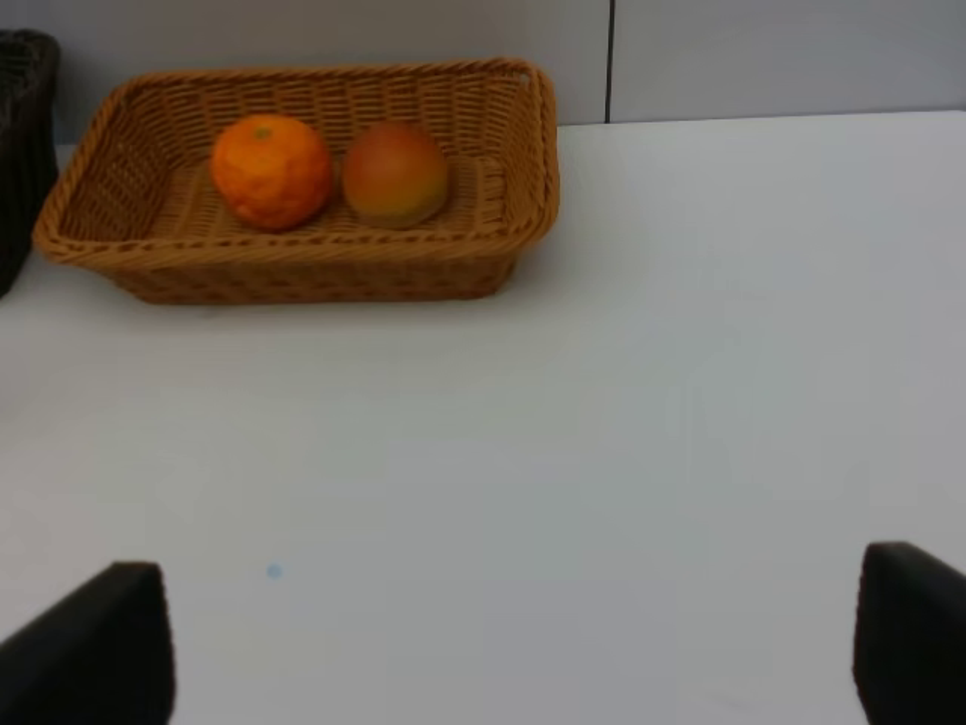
distance camera to the tan basket - 53.1 centimeters
the tan basket estimated length - 30.1 centimeters
